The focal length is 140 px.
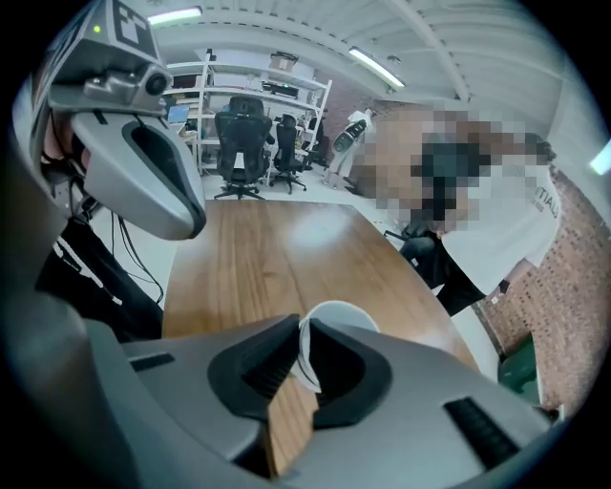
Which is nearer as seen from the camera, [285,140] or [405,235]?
[285,140]

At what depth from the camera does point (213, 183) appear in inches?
78.76

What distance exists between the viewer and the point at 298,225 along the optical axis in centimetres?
39.9

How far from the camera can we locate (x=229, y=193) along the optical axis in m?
1.761

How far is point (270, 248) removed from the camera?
12.29 inches

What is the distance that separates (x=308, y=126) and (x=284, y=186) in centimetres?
125.4

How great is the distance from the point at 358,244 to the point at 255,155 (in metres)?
1.417

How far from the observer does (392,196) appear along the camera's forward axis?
2.639 metres

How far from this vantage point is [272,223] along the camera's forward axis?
381 mm

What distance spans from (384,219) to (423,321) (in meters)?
2.673

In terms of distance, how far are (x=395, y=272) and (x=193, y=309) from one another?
45.7 cm

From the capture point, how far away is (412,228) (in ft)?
6.816

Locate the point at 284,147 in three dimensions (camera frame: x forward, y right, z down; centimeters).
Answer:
(185.2, -27.6, -135.6)

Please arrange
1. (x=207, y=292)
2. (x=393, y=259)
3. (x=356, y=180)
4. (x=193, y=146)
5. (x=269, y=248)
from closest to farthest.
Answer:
(x=207, y=292) < (x=269, y=248) < (x=393, y=259) < (x=193, y=146) < (x=356, y=180)

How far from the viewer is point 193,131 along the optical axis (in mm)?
1512

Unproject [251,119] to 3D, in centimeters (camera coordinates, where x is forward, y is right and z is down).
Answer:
(100.6, -46.5, -107.7)

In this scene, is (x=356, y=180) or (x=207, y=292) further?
(x=356, y=180)

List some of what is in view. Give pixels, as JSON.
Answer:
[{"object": "white cup", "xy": [334, 314]}]
